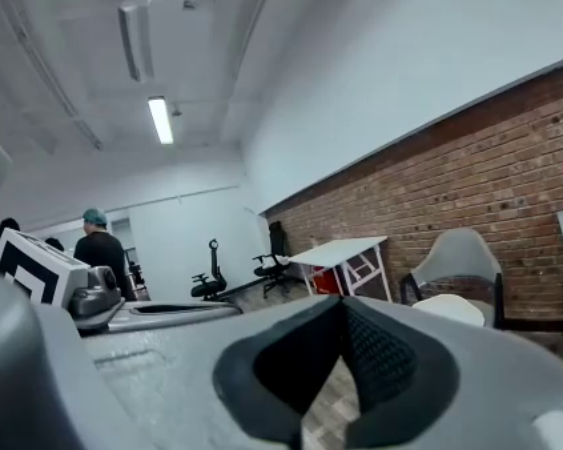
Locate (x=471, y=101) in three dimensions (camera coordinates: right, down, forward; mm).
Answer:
(888, -588, 568)

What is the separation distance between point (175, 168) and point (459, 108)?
4.49 meters

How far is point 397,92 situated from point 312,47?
1130 millimetres

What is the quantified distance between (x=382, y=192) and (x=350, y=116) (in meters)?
0.66

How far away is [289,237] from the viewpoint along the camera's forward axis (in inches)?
134.73

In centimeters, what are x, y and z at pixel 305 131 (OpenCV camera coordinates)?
(21.6, -96.8, 193.4)

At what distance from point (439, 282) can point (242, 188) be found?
3.91m

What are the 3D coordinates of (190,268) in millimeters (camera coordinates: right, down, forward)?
(-1722, 826, 3865)

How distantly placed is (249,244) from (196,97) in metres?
2.83

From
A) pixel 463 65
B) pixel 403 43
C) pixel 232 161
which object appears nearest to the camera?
pixel 463 65

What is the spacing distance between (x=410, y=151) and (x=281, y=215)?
2571mm

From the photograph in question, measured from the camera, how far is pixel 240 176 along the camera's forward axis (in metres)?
4.32

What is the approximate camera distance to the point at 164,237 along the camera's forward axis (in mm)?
3756

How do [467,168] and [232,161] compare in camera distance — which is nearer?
[467,168]

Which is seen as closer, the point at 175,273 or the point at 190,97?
the point at 190,97

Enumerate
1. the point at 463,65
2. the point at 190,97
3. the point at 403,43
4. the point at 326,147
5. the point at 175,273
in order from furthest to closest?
the point at 175,273 → the point at 190,97 → the point at 326,147 → the point at 403,43 → the point at 463,65

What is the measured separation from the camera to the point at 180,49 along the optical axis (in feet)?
5.88

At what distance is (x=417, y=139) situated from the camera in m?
1.02

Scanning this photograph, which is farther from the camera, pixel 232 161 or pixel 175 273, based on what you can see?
pixel 232 161

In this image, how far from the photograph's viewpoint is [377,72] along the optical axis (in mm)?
983

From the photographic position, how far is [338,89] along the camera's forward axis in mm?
1348

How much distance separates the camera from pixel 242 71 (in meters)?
2.25

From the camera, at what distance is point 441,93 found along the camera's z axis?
683mm
